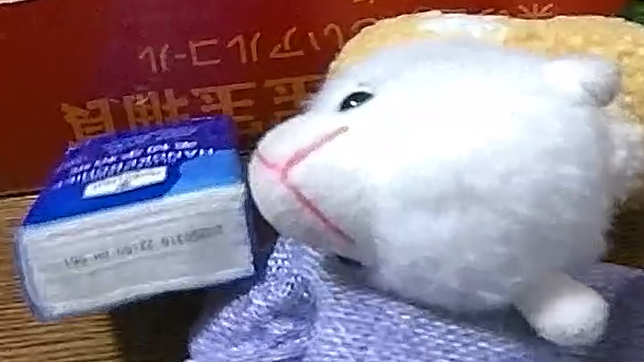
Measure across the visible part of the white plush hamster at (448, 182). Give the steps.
Actual span ~ 6.1 cm
Endpoints: (254, 155), (616, 206)
Span in the image = sqrt((616 - 254)**2 + (206 - 155)**2) = 366 px
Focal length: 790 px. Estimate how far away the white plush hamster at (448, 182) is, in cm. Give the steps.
Distance from the camera = focal length * actual span / span in the image = 790 * 6.1 / 366 = 13.2 cm
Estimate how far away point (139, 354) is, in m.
0.19
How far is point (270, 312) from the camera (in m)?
0.15
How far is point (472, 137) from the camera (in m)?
0.12
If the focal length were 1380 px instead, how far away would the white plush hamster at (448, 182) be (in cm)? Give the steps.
Distance from the camera = focal length * actual span / span in the image = 1380 * 6.1 / 366 = 23.0 cm
